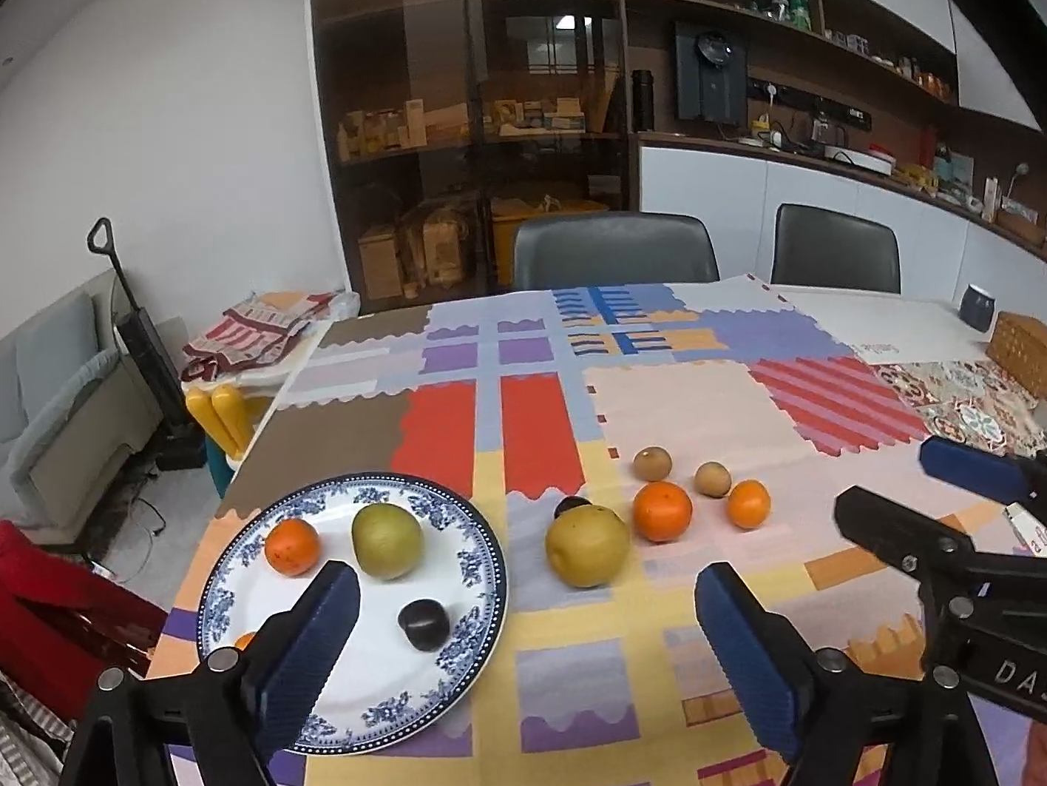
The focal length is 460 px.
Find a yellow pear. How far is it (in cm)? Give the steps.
Position in the image: (586, 547)
Edges: (571, 587), (602, 506)
Apparent size = sqrt((602 - 571)**2 + (587 - 506)**2) = 87 px
Actual size ~ 5.0 cm
Distance from the camera = focal length * actual size / apparent size = 460 * 5.0 / 87 = 26.4 cm
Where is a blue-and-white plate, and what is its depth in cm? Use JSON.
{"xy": [484, 553], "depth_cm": 27.8}
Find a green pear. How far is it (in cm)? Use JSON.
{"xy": [387, 540], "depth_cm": 25.3}
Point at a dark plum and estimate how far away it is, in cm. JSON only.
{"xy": [421, 625], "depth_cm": 22.5}
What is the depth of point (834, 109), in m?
1.100
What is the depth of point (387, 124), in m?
1.032
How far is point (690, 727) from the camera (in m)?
0.190
